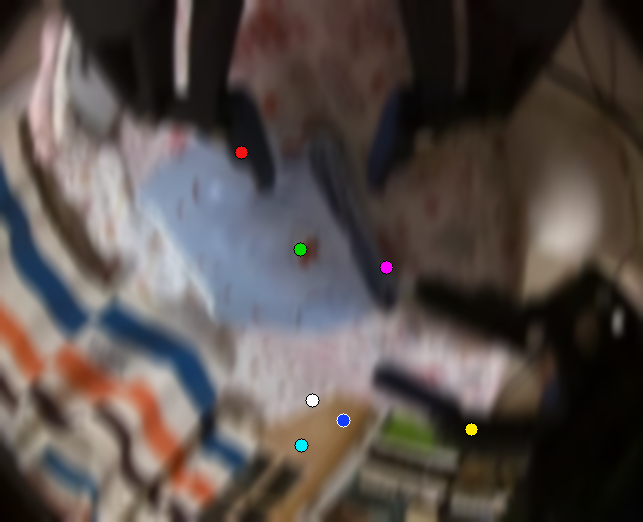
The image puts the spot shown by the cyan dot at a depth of 87.3 cm.
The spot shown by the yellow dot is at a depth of 8.8 cm.
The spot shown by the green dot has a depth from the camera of 15.7 cm.
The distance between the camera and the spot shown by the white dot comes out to 63.5 cm.
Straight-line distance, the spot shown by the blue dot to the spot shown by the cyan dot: 29.8 cm.
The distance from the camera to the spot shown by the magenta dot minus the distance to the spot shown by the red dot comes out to 7.9 cm.
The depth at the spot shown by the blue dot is 108.9 cm.
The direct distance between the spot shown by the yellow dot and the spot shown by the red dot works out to 17.4 cm.
